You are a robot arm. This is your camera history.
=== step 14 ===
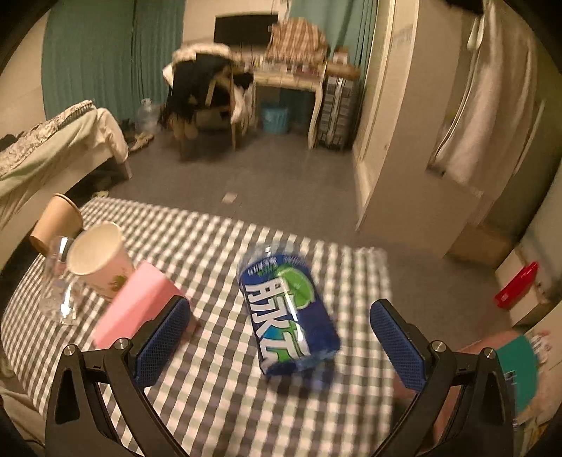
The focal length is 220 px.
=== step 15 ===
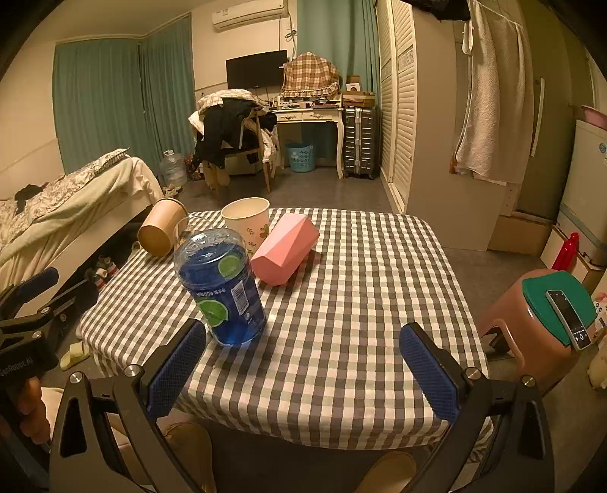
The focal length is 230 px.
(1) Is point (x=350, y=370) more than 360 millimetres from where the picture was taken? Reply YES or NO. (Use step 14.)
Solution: NO.
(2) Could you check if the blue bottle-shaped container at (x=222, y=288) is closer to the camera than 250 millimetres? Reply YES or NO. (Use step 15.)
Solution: YES.
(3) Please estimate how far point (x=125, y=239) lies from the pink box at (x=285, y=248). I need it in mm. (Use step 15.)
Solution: 1838
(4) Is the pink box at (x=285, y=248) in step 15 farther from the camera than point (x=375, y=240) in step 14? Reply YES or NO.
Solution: NO.
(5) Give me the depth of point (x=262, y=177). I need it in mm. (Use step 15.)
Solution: 2337
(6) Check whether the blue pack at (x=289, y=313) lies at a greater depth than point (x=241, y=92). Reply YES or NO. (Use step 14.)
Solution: NO.
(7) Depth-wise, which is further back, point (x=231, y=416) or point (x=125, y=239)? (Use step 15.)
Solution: point (x=125, y=239)
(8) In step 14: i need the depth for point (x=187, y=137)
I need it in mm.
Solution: 1611
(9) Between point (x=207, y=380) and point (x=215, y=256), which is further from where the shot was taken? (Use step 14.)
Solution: point (x=215, y=256)
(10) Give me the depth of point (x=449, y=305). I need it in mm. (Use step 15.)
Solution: 248
